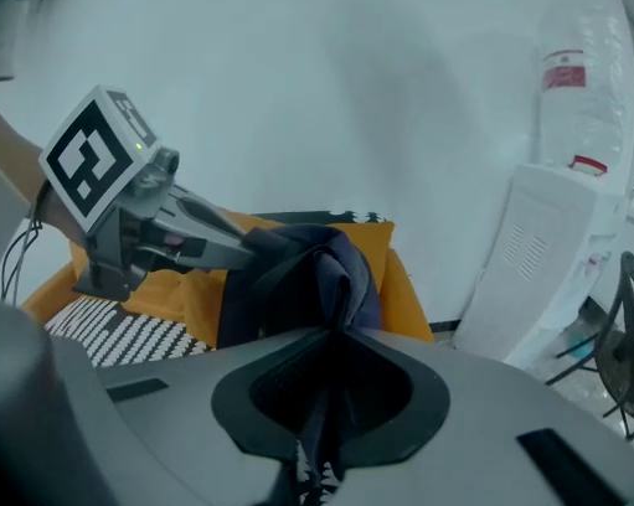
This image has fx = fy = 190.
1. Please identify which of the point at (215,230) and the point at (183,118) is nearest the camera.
The point at (215,230).
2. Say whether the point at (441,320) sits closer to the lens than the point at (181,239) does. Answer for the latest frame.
No.
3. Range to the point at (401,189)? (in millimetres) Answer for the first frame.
479mm.
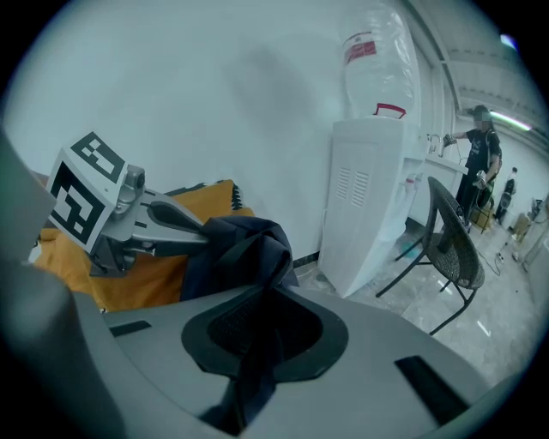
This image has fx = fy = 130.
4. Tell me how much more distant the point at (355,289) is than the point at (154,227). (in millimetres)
514mm.
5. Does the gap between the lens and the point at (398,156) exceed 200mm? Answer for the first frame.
Yes.
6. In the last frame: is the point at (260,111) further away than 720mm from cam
No.
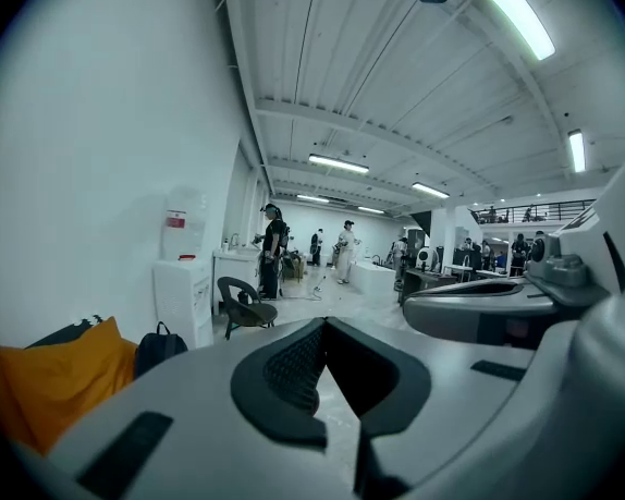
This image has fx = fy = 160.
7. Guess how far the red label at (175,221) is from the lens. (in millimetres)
826mm.
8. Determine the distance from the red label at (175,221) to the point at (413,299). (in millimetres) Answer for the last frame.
1165mm.
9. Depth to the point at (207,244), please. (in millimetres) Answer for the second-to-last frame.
155mm.
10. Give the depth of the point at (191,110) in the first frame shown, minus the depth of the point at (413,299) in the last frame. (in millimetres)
323mm.
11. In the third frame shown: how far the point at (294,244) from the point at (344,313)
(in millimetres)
2704mm.
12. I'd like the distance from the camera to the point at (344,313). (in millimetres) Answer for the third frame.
2578mm.
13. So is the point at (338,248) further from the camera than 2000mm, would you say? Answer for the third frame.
Yes.
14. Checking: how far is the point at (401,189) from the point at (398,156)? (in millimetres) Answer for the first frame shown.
93mm.
